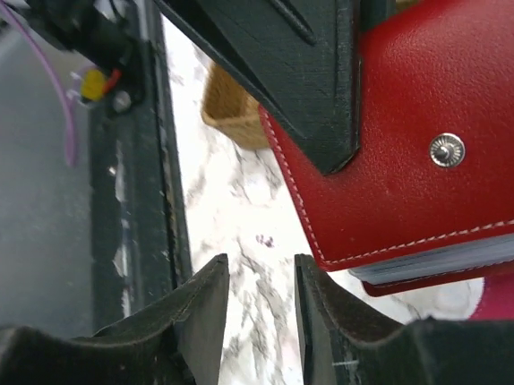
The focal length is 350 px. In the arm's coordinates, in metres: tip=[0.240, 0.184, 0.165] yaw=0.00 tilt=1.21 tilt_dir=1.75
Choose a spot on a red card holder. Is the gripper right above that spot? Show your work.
Red card holder: at (467, 69)
Spot straight below the gripper: (355, 292)
Offset right in the picture ≈ 0.082 m
Offset up in the picture ≈ 0.031 m
Picture right, in the arm's axes = (cos(yaw), sin(yaw)) = (cos(0.00), sin(0.00)) = (1.000, 0.000)
Picture up, in the arm's axes = (-sin(yaw), cos(yaw)) = (0.000, 1.000)
Move = offset right * picture right + offset up * picture up = 0.082 * (1.000, 0.000) + 0.031 * (0.000, 1.000) = (0.082, 0.031) m
Target = tip + move = (0.240, 0.184) + (0.082, 0.031) = (0.322, 0.215) m
Length of the move = sqrt(0.082^2 + 0.031^2) = 0.088 m
Lined up (within 0.02 m)? 0.088 >= 0.02, so no
